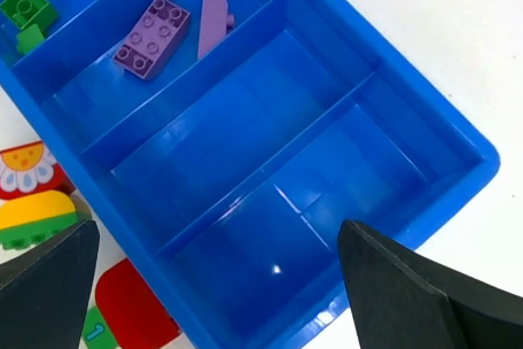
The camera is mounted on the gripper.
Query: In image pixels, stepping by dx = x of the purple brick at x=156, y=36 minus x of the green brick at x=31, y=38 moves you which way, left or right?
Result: Right.
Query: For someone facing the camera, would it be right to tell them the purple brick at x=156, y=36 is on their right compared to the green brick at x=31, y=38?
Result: No.
